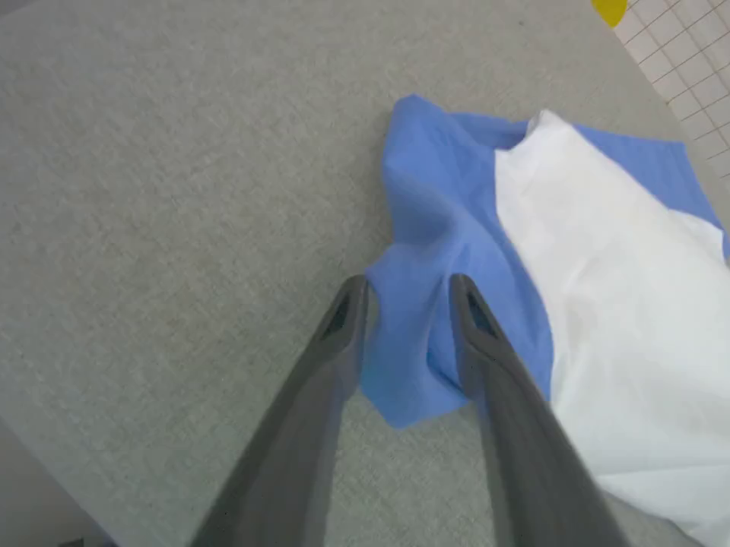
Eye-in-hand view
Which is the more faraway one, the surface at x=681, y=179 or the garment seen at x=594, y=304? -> The surface at x=681, y=179, by depth.
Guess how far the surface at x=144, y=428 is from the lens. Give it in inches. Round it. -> I'd say 6 in.
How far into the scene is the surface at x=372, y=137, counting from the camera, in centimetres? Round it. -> 20 cm.
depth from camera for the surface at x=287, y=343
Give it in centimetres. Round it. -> 17 cm.
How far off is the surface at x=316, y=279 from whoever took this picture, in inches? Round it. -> That's 7 in.
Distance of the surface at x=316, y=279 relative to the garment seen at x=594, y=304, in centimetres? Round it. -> Just about 16 cm.
